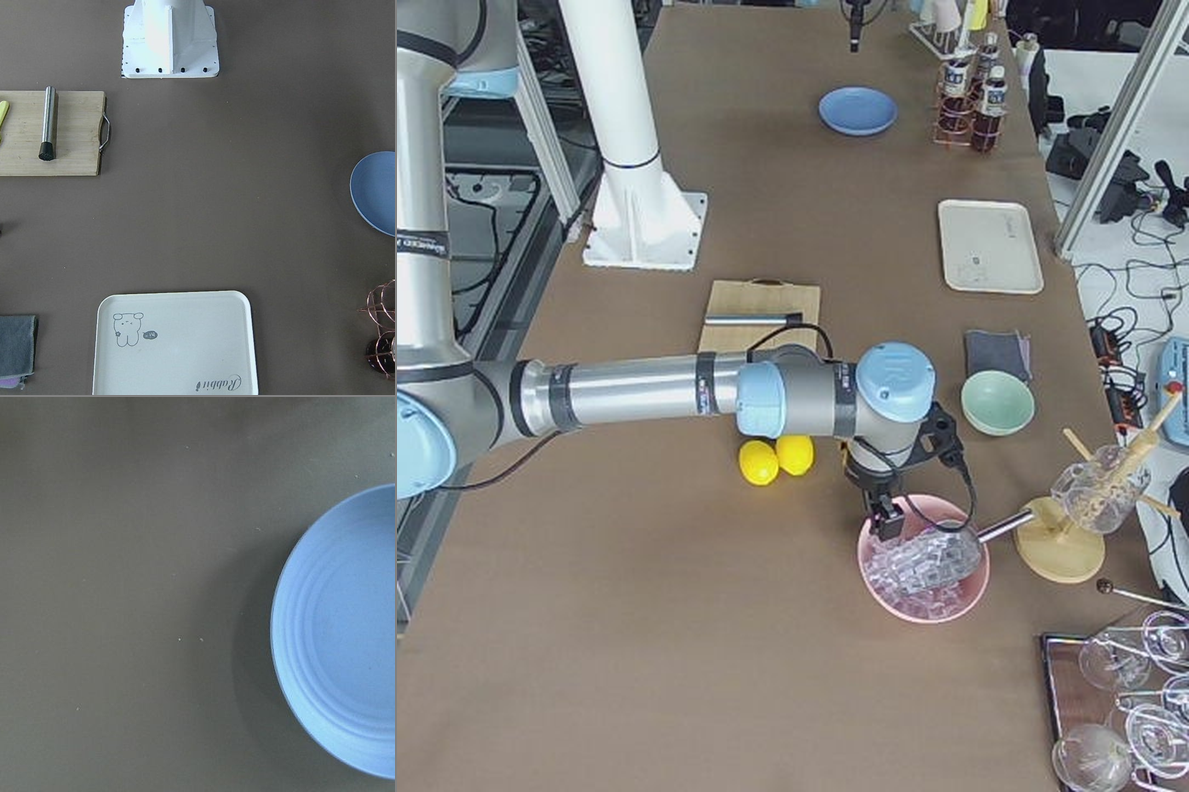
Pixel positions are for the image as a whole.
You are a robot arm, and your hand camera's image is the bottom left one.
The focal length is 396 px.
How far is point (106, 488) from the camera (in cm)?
31.6
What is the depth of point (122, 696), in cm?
31.4
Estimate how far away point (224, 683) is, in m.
0.320
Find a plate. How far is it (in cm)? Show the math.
Pixel: (354, 640)
Opposite edges: (346, 499), (346, 763)
Apparent size = 763 - 499 = 264 px
True size ≈ 20.0 cm
Distance from the camera = focal length × true size / apparent size = 396 × 20.0 / 264 = 30.0 cm
